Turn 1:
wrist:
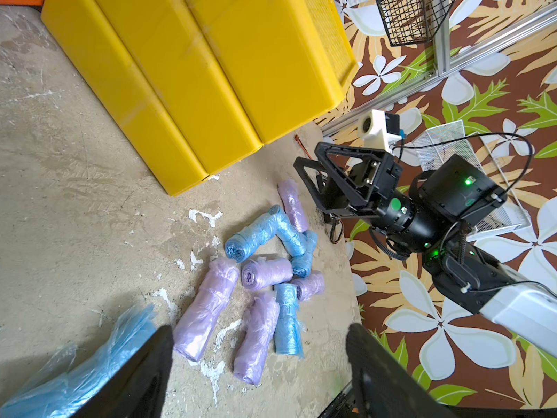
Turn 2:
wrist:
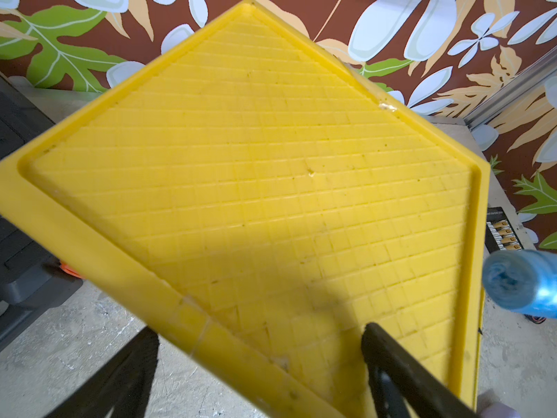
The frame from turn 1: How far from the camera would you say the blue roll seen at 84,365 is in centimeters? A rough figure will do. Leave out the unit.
16

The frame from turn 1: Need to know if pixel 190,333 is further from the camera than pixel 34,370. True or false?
true

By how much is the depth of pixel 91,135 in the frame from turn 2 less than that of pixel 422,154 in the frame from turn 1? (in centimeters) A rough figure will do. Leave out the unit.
55

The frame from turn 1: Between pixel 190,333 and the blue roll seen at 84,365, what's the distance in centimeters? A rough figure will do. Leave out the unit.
9

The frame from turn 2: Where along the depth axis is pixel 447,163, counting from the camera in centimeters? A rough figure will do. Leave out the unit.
16

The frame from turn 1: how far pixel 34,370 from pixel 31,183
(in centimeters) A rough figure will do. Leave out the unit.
14

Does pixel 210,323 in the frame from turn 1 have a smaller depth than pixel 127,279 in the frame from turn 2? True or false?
false

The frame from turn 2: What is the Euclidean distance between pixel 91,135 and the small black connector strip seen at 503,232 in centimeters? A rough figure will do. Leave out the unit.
63

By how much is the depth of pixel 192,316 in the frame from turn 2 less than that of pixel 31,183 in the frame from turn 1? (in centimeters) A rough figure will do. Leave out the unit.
10

